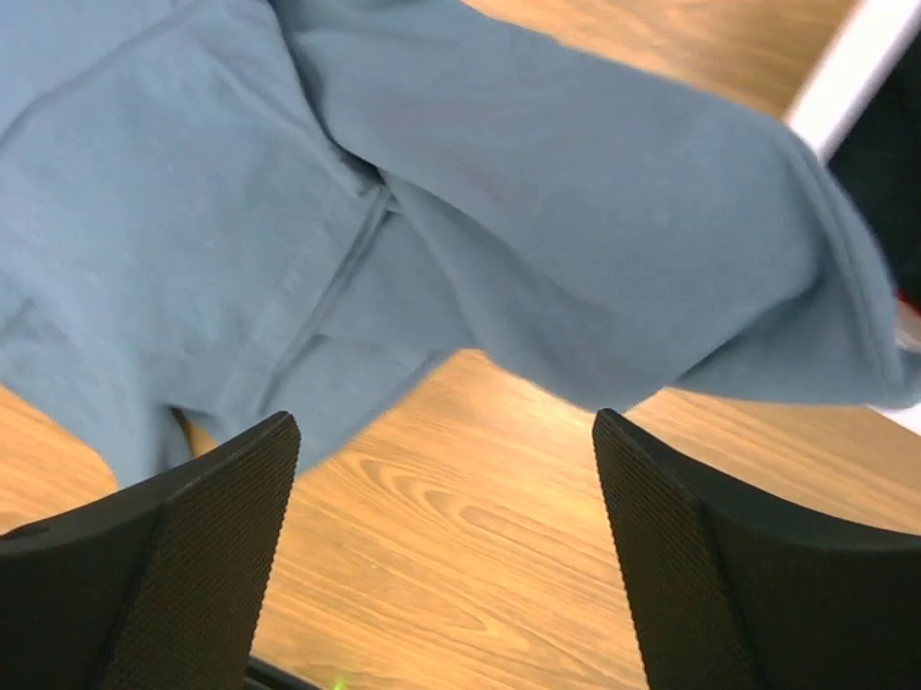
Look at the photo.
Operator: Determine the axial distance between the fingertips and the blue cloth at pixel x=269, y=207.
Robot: Approx. 0.161 m.
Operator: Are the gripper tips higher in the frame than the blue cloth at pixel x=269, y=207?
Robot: No.
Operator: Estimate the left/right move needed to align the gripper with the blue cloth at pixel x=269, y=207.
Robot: 0.093 m left.
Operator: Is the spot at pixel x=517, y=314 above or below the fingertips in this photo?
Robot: Above.
